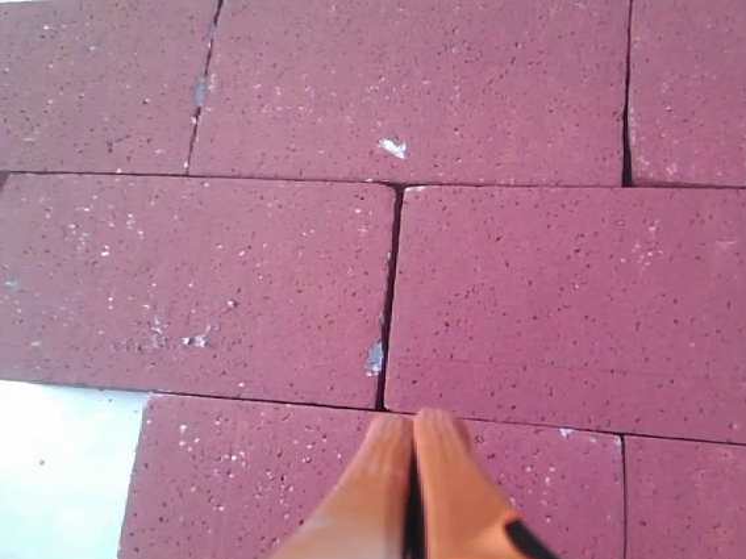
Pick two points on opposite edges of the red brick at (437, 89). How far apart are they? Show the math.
Real span ~ 23.4 cm
Edge pixels: (208, 87), (622, 92)
Span in pixels = sqrt((622 - 208)**2 + (92 - 87)**2) = 414 px
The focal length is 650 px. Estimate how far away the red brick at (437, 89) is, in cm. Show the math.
Distance = focal length * real span / span in pixels = 650 * 23.4 / 414 = 36.7 cm
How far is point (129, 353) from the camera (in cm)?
34.6
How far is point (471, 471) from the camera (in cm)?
9.3
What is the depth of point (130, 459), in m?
0.383
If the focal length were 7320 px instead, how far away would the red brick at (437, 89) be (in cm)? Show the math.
Distance = focal length * real span / span in pixels = 7320 * 23.4 / 414 = 413.7 cm
